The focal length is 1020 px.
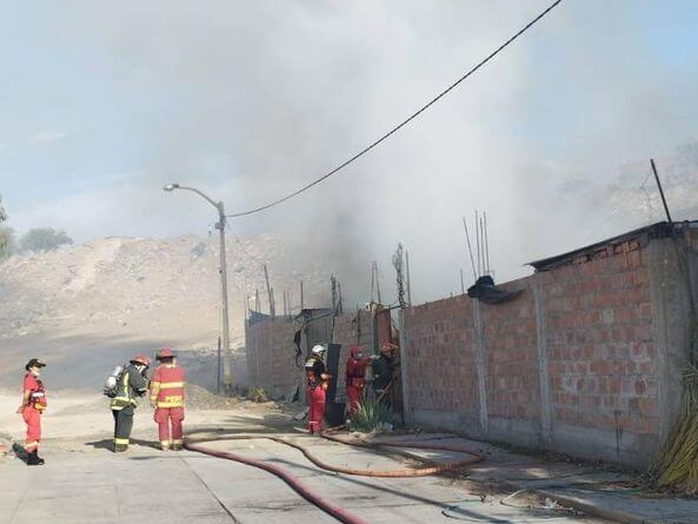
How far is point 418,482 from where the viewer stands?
1160 cm

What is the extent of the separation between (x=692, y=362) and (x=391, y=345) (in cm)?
953

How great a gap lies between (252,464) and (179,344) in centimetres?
4978

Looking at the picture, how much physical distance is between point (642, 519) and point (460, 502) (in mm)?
2171

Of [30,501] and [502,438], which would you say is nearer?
[30,501]

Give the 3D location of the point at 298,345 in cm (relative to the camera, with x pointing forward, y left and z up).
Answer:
(2762, 137, -227)

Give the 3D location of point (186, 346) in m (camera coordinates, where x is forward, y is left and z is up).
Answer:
(61.10, 9.78, -5.11)

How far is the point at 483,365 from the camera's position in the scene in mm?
15245

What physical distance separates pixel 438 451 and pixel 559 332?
2.53 metres

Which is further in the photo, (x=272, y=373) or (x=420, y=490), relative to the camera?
(x=272, y=373)

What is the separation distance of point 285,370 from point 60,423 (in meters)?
7.73

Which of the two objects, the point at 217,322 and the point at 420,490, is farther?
the point at 217,322

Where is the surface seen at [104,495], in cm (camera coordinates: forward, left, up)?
(1126, 273, -259)

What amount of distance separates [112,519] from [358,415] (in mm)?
9045

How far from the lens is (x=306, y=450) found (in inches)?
578

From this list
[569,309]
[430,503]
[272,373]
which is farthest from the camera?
[272,373]

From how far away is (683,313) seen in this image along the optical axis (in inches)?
410

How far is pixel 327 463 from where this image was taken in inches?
528

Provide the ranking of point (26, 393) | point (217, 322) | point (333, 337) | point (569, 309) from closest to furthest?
point (569, 309)
point (26, 393)
point (333, 337)
point (217, 322)

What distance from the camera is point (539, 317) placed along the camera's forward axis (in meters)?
13.3

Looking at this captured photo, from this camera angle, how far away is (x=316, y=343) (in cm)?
2634

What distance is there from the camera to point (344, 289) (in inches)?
2360

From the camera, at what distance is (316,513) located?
9495 millimetres
